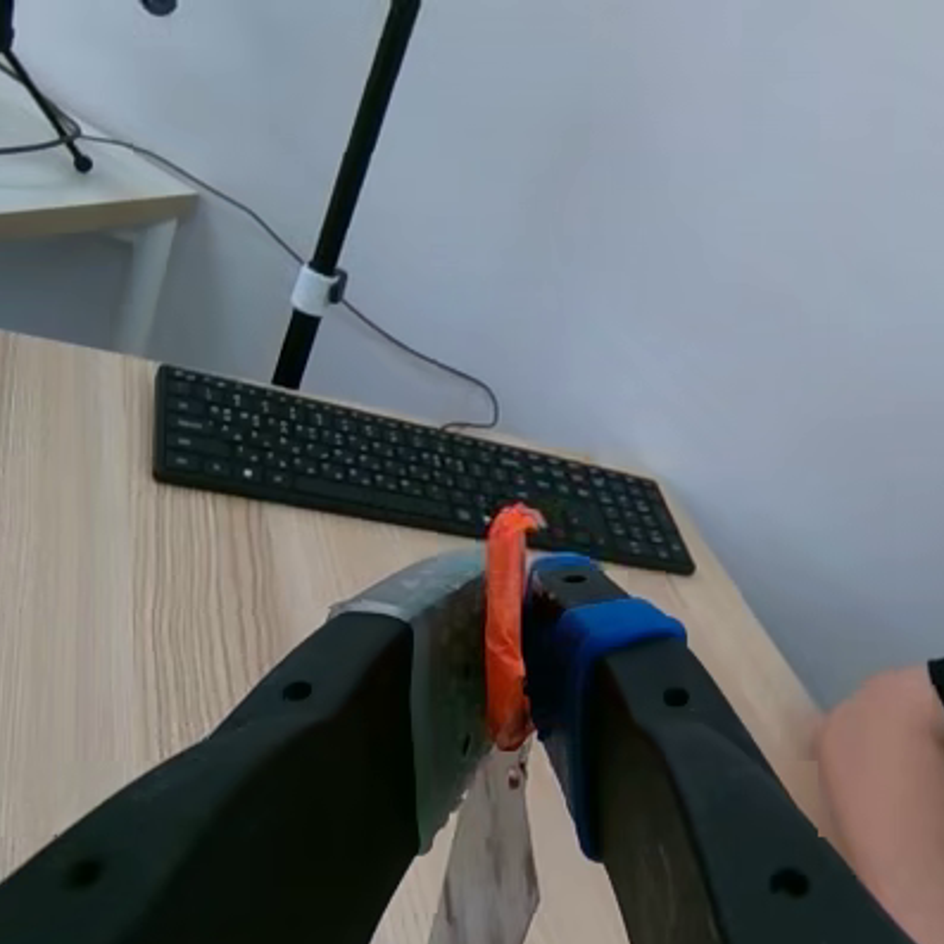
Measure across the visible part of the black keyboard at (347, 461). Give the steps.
Real size ~ 40.9 cm
Opposite edges: (155, 421), (676, 530)
Size in pixels = sqrt((676 - 155)**2 + (530 - 421)**2) = 532 px
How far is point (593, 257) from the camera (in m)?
0.83
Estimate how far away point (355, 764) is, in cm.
9.1
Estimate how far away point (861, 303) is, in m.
0.77
